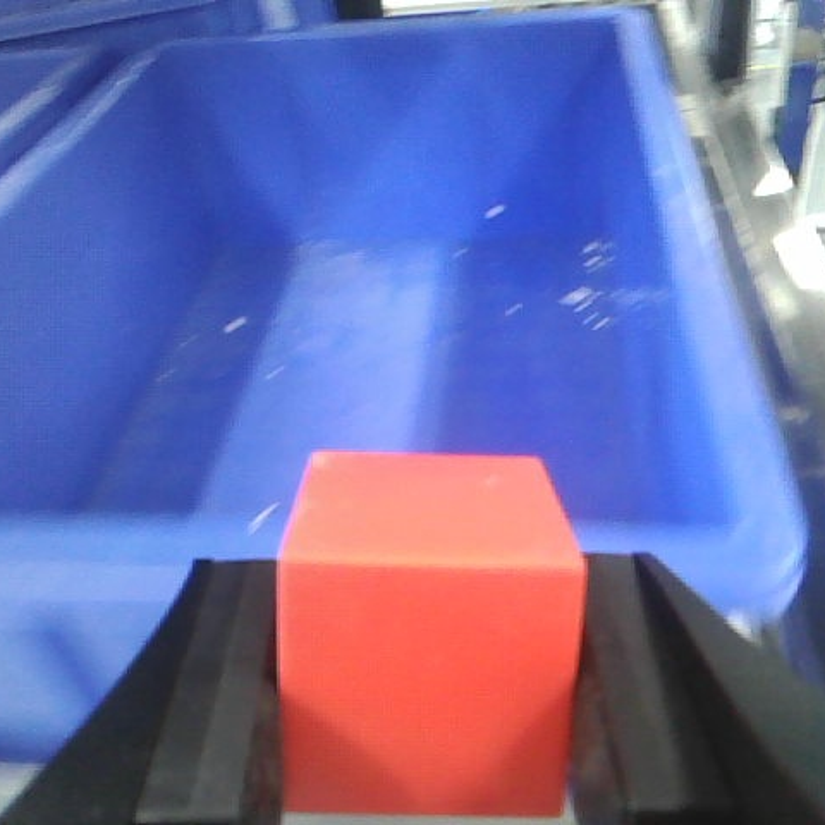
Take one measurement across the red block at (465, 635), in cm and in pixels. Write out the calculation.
Actual size ≈ 3.4 cm
Edges: (278, 631), (582, 638)
Size in the image = √((582 - 278)² + (638 - 631)²) = 304 px
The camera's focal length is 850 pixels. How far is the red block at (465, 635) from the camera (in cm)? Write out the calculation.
Distance from the camera = focal length × actual size / size in the image = 850 × 3.4 / 304 = 9.5 cm
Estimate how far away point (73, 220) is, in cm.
50.3
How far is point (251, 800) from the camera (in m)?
0.09
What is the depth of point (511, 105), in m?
0.64
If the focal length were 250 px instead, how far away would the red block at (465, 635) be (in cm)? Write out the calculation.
Distance from the camera = focal length × actual size / size in the image = 250 × 3.4 / 304 = 2.8 cm
